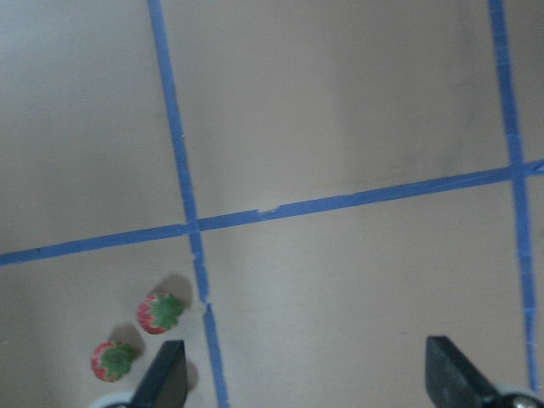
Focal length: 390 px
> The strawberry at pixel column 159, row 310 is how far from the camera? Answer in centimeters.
30.7 cm.
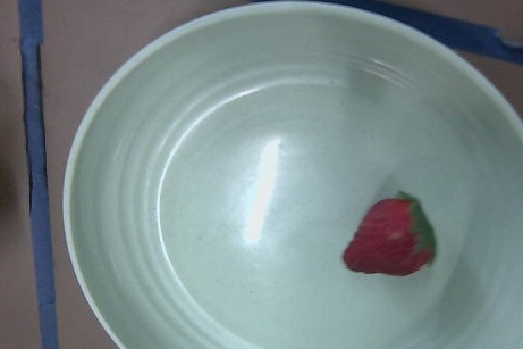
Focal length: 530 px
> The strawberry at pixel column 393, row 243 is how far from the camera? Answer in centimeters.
22.4 cm.
